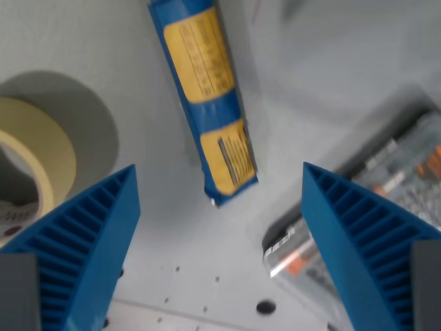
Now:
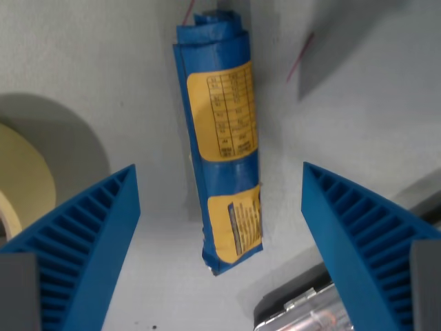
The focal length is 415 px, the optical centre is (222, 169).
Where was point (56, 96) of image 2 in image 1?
[62, 69]
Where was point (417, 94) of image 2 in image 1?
[369, 18]
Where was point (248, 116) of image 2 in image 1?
[220, 56]
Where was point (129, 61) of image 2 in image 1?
[116, 28]
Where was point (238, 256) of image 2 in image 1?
[234, 186]
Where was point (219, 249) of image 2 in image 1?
[218, 182]
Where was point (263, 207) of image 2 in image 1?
[252, 143]
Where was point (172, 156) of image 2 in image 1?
[166, 108]
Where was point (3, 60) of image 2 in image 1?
[15, 44]
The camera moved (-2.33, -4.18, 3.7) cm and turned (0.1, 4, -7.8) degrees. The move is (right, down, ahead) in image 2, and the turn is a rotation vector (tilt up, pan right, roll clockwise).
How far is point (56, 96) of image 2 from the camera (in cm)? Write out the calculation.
Match in image 1: (62, 69)
Lens distortion: small
Corrected for the turn = (62, 69) rotated by (-0.1, -4, 7.8) degrees = (44, 44)
Shift in y = 44 - 96 = -52 px
Pixels from centre = 44 - 169 = -125 px
Depth = (focal length * move down - pixels from centre * move ahead) / shift = (415 * (-4.18) - (-125) * 3.7) / (-52) = (-1734.7 - (-462.5)) / (-52) = -1272.2 / (-52) = 24.5 cm
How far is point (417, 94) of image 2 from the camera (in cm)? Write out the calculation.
Match in image 1: (369, 18)
Lens distortion: small
Corrected for the turn = (369, 18) rotated by (-0.1, -4, 7.8) degrees = (356, 41)
Shift in x = 356 - 417 = -61 px
Pixels from centre = 356 - 222 = 134 px
Depth = (focal length * move right - pixels from centre * move ahead) / shift = (415 * (-2.33) - 134 * 3.7) / (-61) = (-966.95 - 495.8) / (-61) = -1462.75 / (-61) = 24.0 cm
